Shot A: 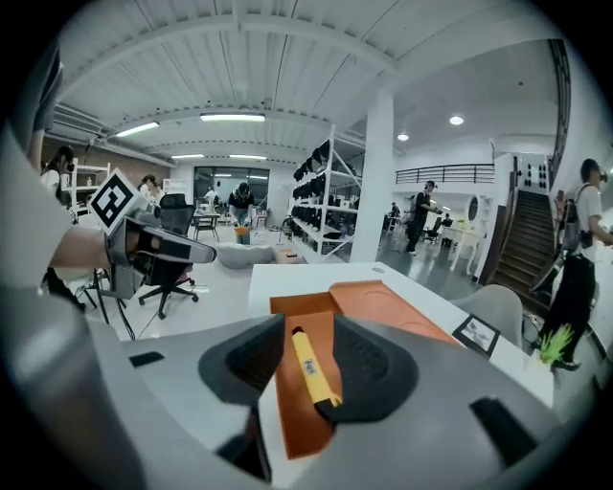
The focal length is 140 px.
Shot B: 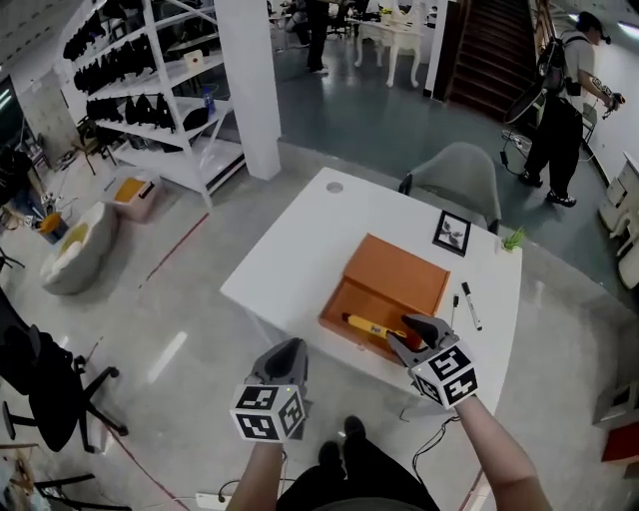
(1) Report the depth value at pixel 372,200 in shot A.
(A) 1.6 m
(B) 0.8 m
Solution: (A) 1.6 m
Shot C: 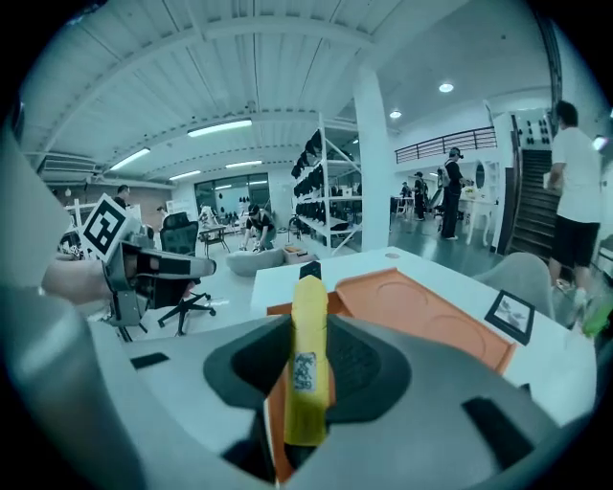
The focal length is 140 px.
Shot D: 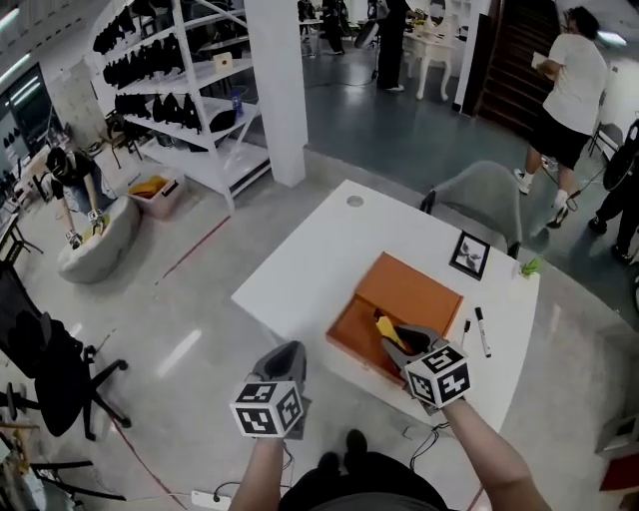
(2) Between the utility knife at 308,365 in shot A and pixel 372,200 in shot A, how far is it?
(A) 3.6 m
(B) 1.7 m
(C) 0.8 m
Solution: (B) 1.7 m
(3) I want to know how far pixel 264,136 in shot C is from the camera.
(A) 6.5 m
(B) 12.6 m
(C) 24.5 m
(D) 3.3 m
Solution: (D) 3.3 m
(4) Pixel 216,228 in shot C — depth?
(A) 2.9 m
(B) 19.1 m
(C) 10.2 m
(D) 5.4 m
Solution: (A) 2.9 m
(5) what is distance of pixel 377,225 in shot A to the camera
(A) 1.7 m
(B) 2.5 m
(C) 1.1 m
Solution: (A) 1.7 m
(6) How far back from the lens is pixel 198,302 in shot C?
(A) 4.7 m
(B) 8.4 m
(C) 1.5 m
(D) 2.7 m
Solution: (C) 1.5 m
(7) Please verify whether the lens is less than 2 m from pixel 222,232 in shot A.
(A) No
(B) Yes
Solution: (A) No
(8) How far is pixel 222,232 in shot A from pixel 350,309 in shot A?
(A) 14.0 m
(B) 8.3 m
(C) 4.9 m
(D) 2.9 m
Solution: (C) 4.9 m
